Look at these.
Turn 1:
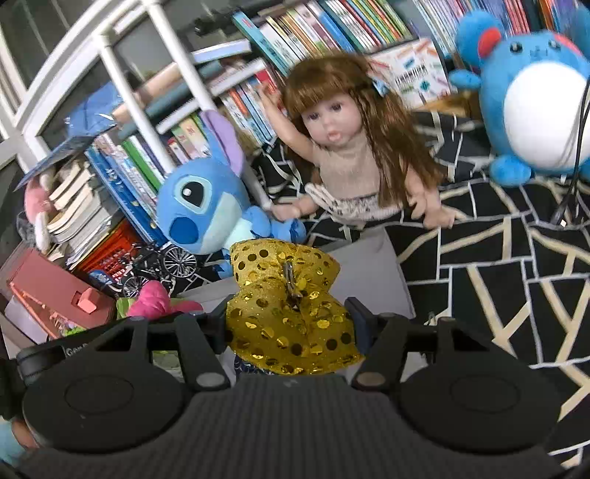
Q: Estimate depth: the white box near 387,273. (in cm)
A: 27.3
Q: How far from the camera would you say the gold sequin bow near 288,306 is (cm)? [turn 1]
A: 14.0
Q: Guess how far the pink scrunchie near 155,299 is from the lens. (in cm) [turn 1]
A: 20.2
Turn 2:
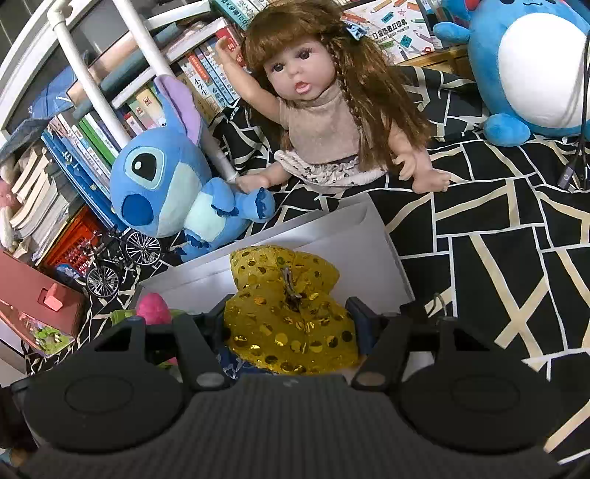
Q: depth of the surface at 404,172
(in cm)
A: 23.2
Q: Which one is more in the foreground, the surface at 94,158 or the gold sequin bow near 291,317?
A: gold sequin bow near 291,317
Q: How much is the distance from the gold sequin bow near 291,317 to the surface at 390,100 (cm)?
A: 21.4
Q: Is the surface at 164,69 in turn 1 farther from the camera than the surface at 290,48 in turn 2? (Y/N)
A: Y
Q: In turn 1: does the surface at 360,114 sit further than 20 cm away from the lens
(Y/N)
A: Y
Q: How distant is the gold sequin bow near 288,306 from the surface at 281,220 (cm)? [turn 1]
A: 23.6
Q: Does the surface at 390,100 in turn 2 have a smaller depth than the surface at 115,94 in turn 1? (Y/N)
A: Y
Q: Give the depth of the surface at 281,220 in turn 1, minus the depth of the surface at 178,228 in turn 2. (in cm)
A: 5.1
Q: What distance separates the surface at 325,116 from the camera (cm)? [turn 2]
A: 26.2
